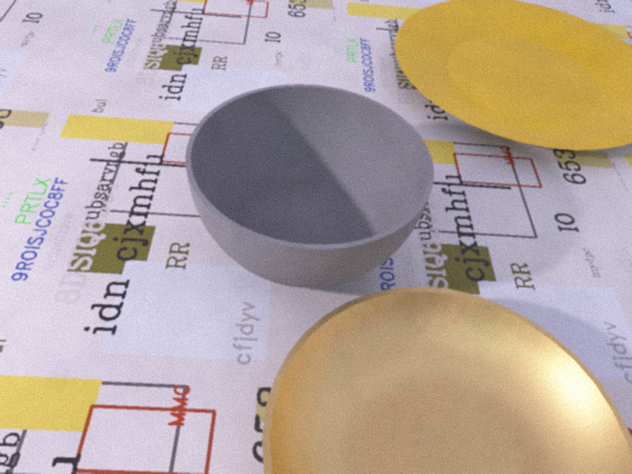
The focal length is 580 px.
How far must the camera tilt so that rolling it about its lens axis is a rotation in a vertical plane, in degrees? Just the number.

48

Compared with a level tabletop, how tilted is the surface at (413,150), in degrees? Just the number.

86

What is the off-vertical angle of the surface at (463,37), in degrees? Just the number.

70

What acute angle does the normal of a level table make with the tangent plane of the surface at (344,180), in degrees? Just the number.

37

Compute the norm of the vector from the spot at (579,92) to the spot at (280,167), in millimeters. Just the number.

260

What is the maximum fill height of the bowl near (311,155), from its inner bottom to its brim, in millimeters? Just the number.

56

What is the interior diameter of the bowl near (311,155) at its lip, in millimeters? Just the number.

119

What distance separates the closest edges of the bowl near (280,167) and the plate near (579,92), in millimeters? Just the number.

88

